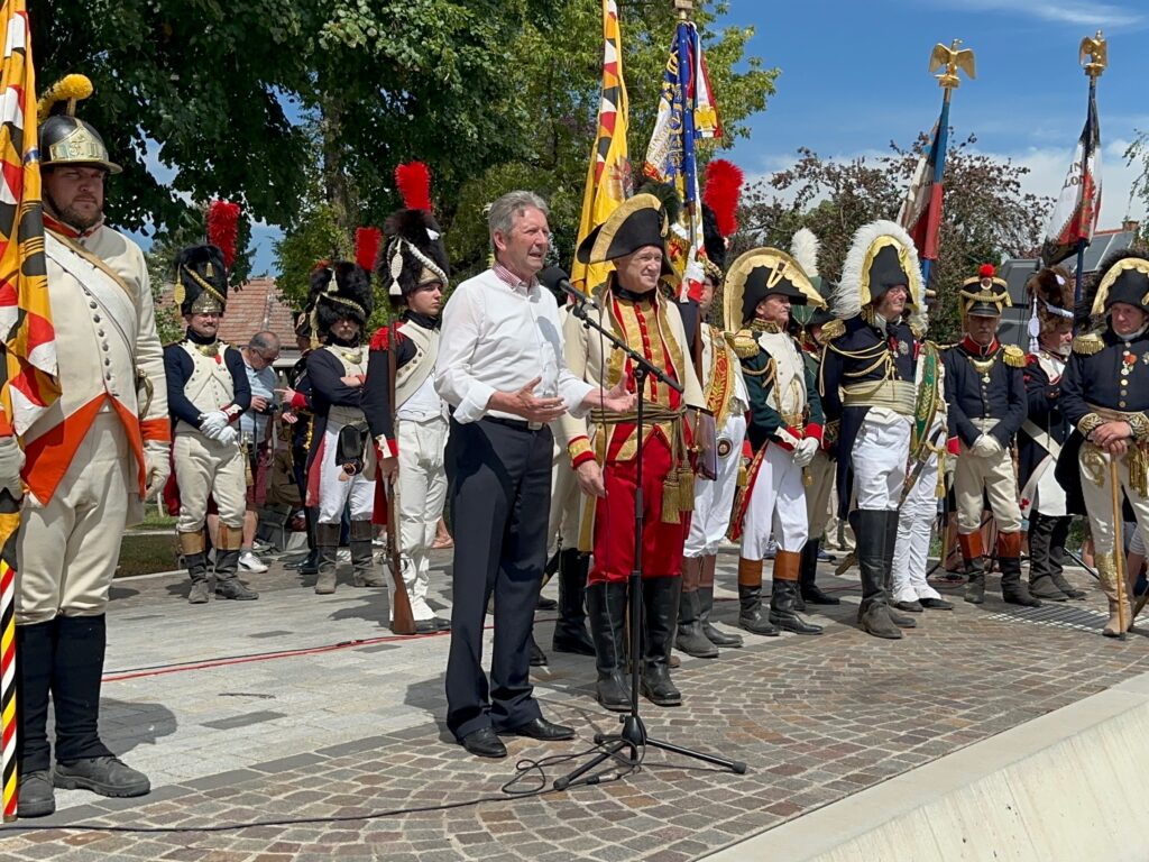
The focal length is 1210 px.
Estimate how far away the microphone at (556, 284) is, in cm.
509.0
